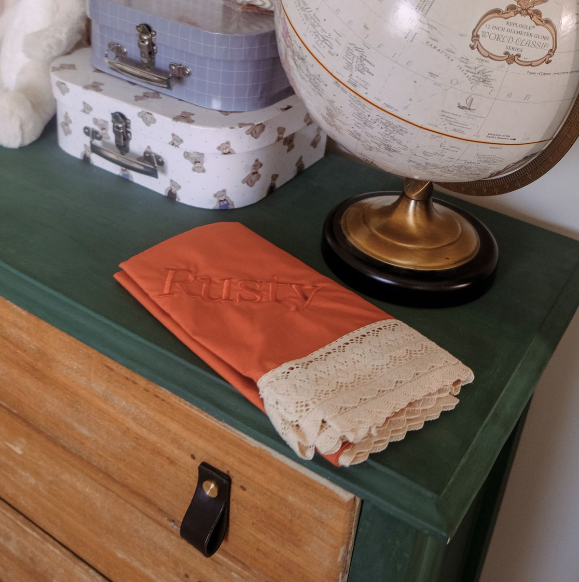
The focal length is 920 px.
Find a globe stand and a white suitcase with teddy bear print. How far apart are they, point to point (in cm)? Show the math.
Globe stand: pixel (409, 247), depth ~ 88.8 cm
White suitcase with teddy bear print: pixel (179, 137), depth ~ 96.1 cm
Offset across the image ~ 26.0 cm
Depth offset = 96.1 - 88.8 = 7.3 cm
Total distance = sqrt(offset across the image**2 + depth offset**2) = sqrt(26.0**2 + 7.3**2) = 27.0 cm
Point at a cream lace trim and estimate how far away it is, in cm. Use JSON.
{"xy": [362, 391], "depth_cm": 74.0}
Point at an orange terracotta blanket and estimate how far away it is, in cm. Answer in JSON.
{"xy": [295, 341], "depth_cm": 78.5}
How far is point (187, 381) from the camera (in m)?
0.788
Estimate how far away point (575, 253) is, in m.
1.004
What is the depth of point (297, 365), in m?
0.759
